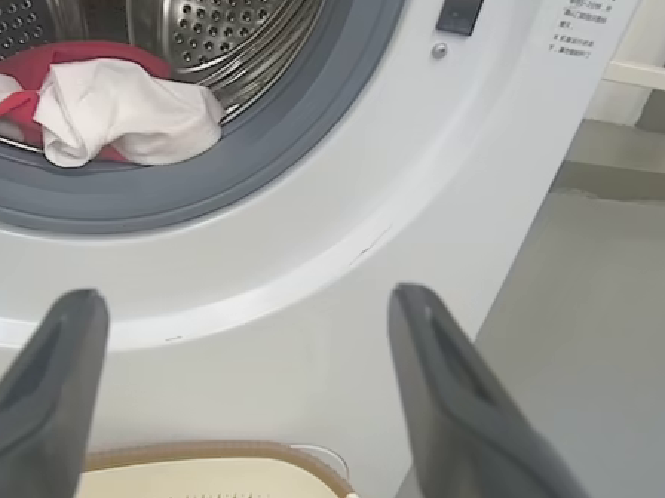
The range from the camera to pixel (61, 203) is 16.7 in.
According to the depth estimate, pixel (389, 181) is 18.2 in from the camera.
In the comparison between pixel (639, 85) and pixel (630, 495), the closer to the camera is pixel (630, 495).
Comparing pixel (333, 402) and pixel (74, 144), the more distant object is pixel (333, 402).
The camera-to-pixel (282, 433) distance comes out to 21.9 in.
